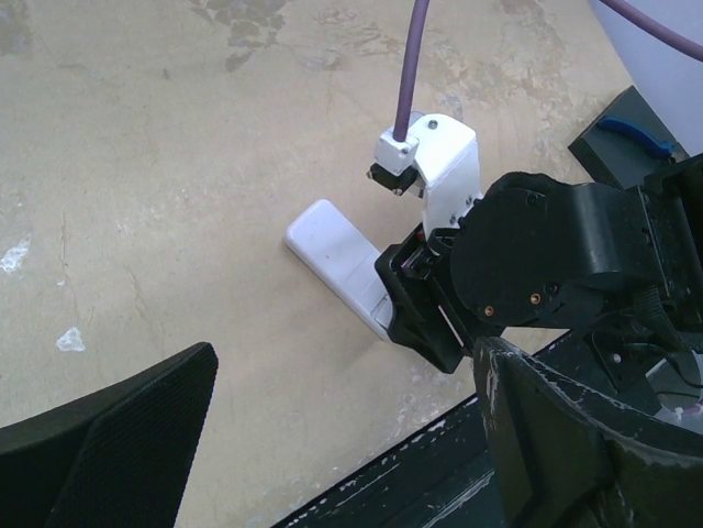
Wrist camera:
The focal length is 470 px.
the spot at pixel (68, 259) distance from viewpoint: 35cm
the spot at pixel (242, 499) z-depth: 34cm
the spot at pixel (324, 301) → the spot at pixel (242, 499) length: 16cm
